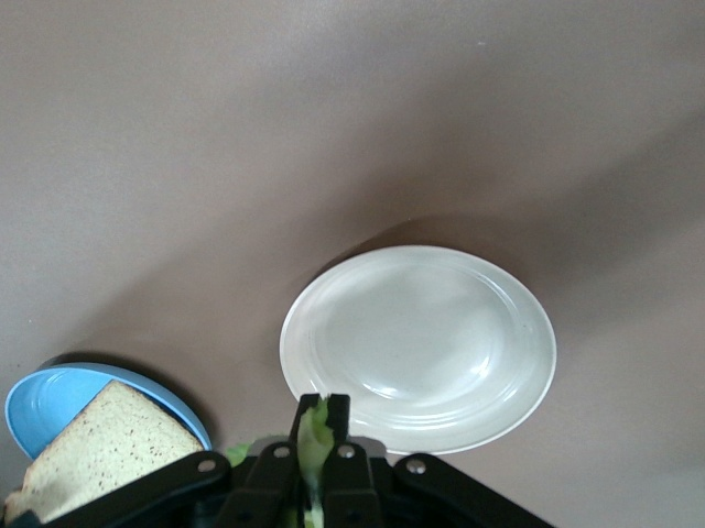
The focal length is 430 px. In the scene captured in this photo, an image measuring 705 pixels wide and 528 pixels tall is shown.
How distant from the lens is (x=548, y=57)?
0.228 meters

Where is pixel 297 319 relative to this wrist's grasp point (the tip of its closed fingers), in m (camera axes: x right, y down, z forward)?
(-0.031, -0.021, 0.146)

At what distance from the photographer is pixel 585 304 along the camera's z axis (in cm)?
30.0

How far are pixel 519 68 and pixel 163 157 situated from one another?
0.225 meters

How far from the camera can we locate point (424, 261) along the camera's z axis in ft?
0.926

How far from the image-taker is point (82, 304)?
352 mm

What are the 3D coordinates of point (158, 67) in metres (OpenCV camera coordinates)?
(-0.118, -0.119, 0.253)

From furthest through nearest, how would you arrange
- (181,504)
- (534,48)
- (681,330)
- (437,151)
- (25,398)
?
(25,398) > (681,330) > (437,151) > (534,48) > (181,504)

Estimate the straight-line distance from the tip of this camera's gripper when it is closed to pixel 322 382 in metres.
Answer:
0.185

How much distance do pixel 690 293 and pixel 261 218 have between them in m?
0.296

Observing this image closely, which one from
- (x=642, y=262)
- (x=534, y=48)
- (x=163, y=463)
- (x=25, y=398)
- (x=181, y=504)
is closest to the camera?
(x=181, y=504)

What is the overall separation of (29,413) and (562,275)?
493 mm

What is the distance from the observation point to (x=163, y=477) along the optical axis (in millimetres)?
105

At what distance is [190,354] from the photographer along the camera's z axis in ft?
1.200

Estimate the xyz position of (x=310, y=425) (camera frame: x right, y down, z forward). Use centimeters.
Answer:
(-1.4, 5.0, 13.3)

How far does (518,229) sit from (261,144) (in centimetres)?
17.4

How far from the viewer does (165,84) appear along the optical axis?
257mm

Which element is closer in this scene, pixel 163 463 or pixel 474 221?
pixel 474 221

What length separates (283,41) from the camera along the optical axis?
239 millimetres

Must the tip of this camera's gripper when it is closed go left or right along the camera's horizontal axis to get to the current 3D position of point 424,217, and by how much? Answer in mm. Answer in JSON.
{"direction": "right", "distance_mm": 56}

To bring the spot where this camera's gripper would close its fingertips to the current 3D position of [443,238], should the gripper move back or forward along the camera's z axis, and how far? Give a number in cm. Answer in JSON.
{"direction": "forward", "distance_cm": 12.3}

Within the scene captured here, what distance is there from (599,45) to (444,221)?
126 mm

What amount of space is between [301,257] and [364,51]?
14.1cm

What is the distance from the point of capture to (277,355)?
355 millimetres

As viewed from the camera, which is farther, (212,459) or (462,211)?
(462,211)

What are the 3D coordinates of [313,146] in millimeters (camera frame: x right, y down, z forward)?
(-26, -74, 266)
